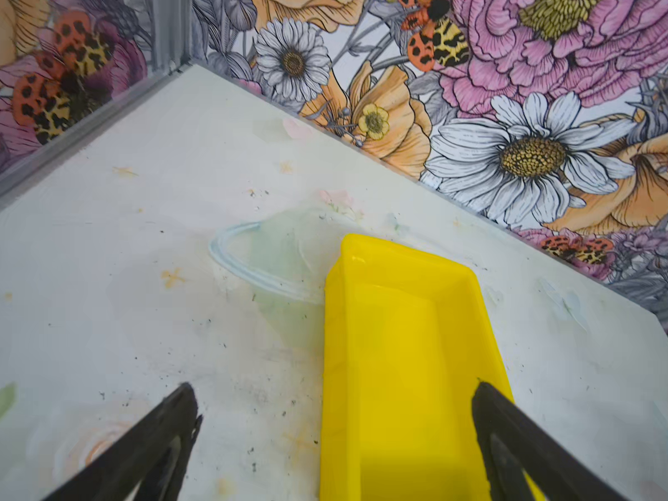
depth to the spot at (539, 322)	471 mm.
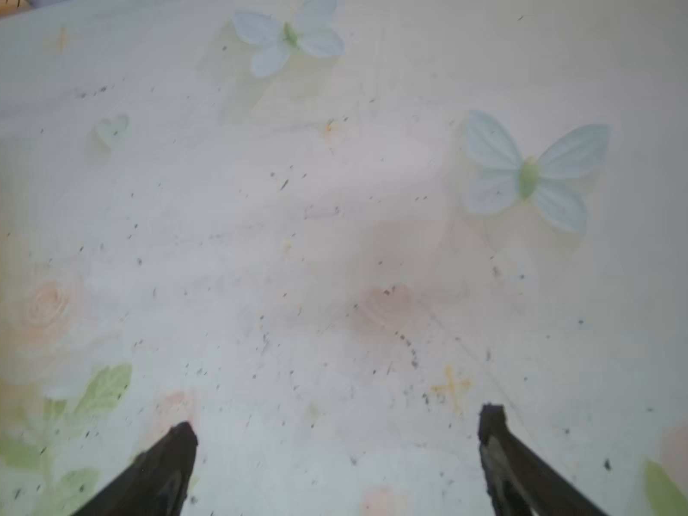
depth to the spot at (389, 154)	239 mm.
